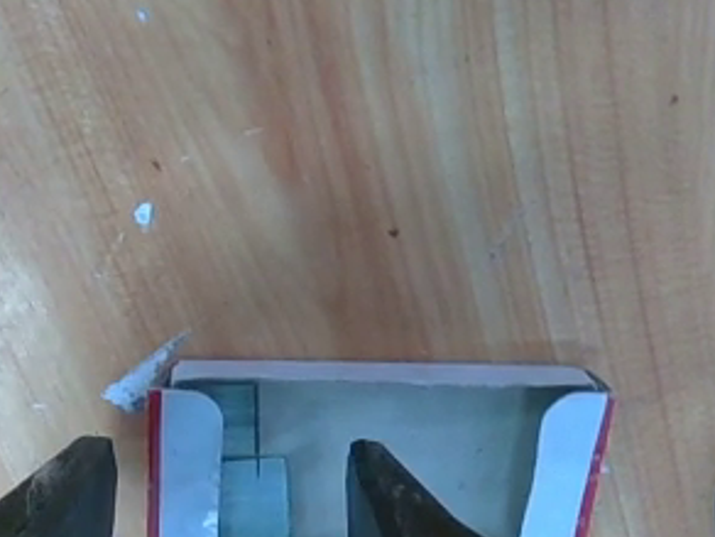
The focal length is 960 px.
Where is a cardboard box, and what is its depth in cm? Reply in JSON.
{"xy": [253, 437], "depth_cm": 15.3}
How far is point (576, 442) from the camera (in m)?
0.154
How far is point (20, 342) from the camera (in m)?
0.150
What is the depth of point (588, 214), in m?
0.146
